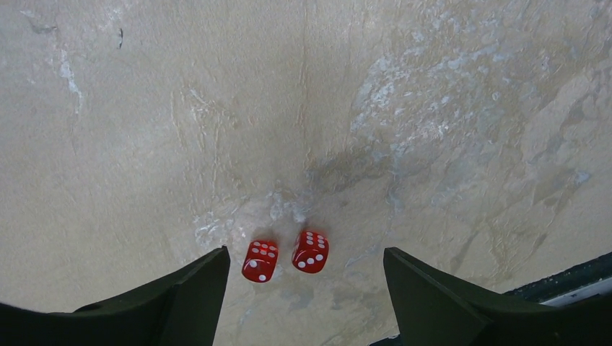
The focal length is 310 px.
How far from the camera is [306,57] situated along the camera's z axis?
15.5 centimetres

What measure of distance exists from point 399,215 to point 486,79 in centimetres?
8.6

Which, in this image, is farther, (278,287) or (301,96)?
(278,287)

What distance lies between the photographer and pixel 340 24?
15.1cm

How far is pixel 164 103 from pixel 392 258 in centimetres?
13.4

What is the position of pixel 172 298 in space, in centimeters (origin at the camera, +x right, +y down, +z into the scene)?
(-3.7, 3.2, 8.3)

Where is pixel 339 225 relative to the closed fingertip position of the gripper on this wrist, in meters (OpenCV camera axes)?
(0.019, -0.007, 0.041)

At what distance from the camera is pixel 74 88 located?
157 mm

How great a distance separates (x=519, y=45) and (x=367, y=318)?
18.3cm

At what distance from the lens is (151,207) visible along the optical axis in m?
0.18

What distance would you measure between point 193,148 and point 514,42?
175mm

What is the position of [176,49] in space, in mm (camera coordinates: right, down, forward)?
(-66, -63, 152)

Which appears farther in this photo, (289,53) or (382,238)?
(382,238)

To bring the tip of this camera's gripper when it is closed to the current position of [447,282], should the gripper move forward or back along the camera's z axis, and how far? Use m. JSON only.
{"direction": "back", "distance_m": 0.054}

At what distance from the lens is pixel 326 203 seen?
7.16 inches

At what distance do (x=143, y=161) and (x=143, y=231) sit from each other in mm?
45

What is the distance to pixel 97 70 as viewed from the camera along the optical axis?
6.09 inches

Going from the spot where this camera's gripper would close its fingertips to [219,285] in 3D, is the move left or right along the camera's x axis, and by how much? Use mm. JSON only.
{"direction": "left", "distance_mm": 35}

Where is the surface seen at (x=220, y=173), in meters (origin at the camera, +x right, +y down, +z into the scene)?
(-0.051, -0.002, 0.174)

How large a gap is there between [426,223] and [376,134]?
0.06 metres

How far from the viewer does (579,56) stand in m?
0.16

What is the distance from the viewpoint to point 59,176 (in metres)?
0.17

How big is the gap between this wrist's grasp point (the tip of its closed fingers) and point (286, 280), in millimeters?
62

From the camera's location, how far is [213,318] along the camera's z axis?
0.389 ft

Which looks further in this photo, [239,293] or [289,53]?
[239,293]
